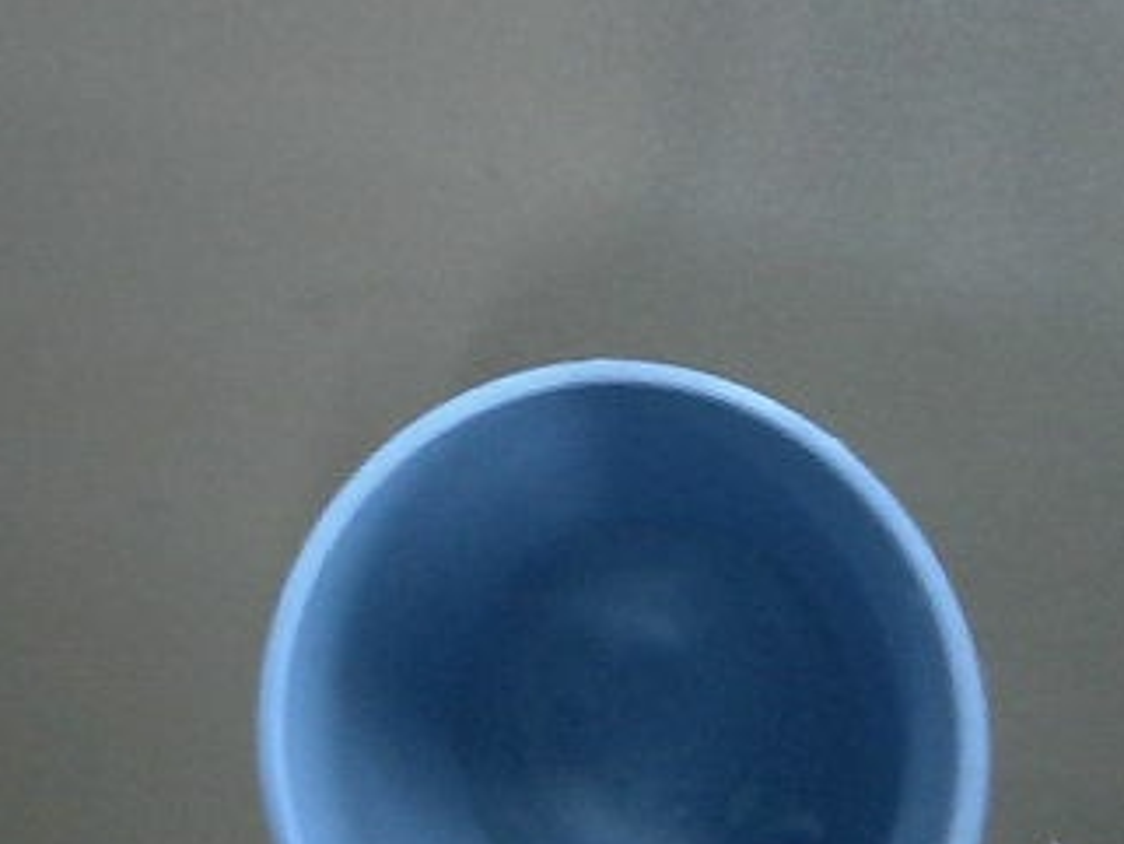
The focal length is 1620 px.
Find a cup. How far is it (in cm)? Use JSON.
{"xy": [625, 705], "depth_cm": 26.7}
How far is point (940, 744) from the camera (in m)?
0.18
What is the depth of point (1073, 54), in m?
0.30
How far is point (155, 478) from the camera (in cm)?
29.9
